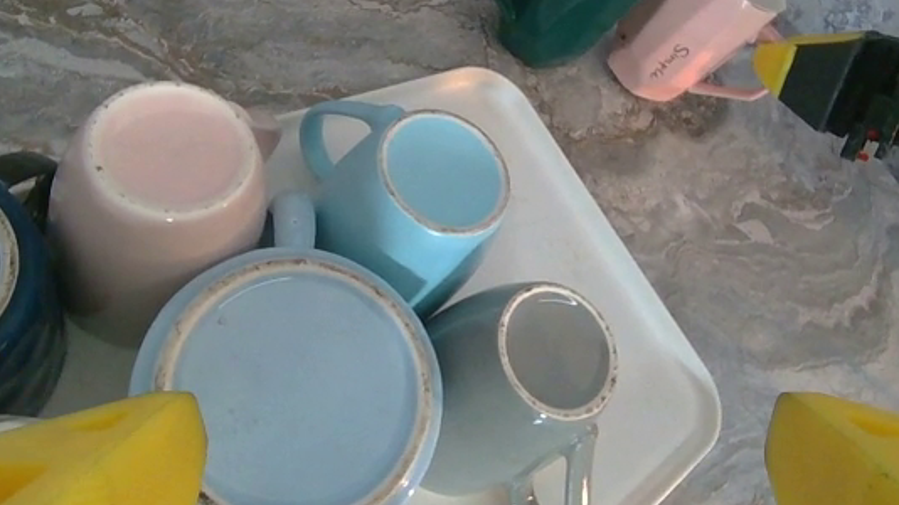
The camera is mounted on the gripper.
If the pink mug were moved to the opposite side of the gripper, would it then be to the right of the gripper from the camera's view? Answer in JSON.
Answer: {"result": "no"}
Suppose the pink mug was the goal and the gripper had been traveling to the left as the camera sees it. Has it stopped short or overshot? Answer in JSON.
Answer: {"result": "overshot"}
